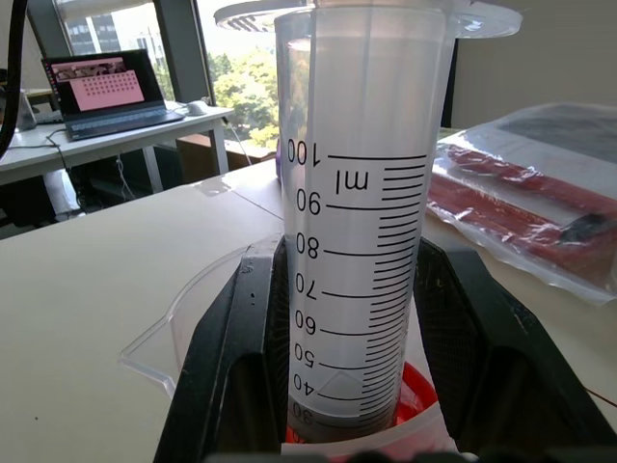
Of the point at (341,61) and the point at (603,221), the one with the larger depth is the point at (603,221).
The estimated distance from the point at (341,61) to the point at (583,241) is 30.8 centimeters.
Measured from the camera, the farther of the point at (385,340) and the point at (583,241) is the point at (583,241).
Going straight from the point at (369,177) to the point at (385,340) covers 4.2 centimeters.
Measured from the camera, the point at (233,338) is 6.2 centimeters away.
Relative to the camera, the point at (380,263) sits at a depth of 8.2 centimeters.
